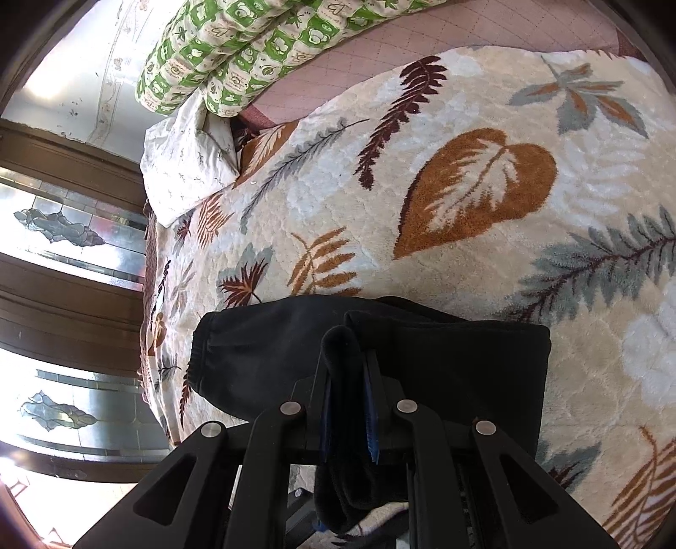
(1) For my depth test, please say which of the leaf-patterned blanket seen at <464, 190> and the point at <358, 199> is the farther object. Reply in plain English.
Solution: Between the leaf-patterned blanket seen at <464, 190> and the point at <358, 199>, the object deeper in the scene is the point at <358, 199>.
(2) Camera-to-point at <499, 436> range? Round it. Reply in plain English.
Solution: In this image, the depth of the point at <499, 436> is roughly 6 centimetres.
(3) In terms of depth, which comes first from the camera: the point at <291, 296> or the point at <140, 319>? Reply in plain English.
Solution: Of the point at <291, 296> and the point at <140, 319>, nearest the camera position is the point at <291, 296>.
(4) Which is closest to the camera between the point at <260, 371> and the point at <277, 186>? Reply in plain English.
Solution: For the point at <260, 371> versus the point at <277, 186>, closer to the camera is the point at <260, 371>.
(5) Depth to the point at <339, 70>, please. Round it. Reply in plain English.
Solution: The camera sees the point at <339, 70> at a depth of 29 centimetres.
